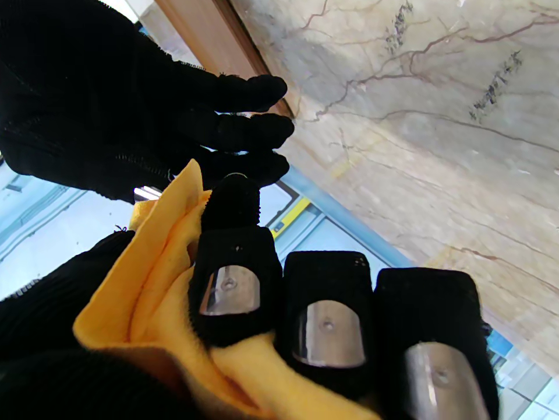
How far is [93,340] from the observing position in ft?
0.257

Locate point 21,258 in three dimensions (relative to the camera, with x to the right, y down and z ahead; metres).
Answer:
(-0.625, 0.118, 0.728)

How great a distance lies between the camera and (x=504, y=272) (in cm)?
26.1

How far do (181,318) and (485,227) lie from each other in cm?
22.9

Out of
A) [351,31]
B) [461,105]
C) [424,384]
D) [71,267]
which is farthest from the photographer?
[351,31]

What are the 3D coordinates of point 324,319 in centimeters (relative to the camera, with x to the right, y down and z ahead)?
(1.1, 2.9, 8.2)

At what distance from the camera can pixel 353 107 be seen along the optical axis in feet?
0.845

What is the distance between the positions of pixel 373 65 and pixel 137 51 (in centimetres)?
13.8

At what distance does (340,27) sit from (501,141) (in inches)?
4.38

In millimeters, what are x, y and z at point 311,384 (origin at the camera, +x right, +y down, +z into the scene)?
(8, 41, 74)

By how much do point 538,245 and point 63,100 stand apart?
0.893 ft

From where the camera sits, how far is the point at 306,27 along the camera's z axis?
22.6 centimetres

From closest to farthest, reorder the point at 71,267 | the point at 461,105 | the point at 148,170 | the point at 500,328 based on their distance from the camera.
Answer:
the point at 71,267
the point at 148,170
the point at 461,105
the point at 500,328

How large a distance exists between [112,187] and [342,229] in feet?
1.370

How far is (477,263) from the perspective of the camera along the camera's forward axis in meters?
0.289

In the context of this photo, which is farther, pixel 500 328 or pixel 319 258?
pixel 500 328

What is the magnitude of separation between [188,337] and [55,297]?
0.129 feet

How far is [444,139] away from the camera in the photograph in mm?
199

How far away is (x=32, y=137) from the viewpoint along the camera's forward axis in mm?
127

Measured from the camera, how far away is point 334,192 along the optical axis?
50.4 cm

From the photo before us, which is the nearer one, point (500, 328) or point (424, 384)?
point (424, 384)

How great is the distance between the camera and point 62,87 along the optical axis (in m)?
0.140

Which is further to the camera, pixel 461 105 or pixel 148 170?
pixel 461 105
